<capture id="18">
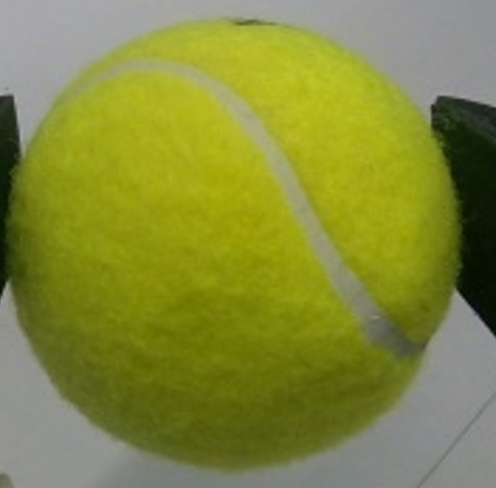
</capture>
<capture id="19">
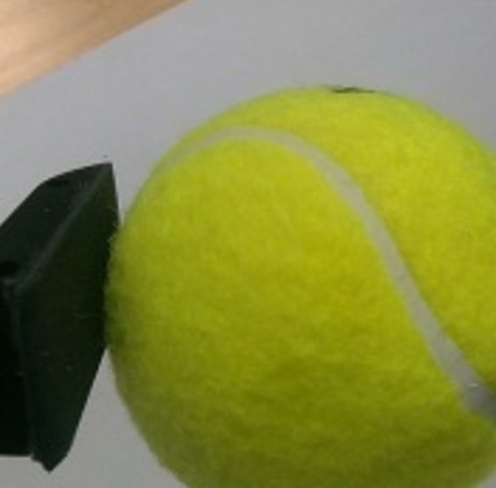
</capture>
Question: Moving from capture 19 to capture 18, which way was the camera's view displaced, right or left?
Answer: right

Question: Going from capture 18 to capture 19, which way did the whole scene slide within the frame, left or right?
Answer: right

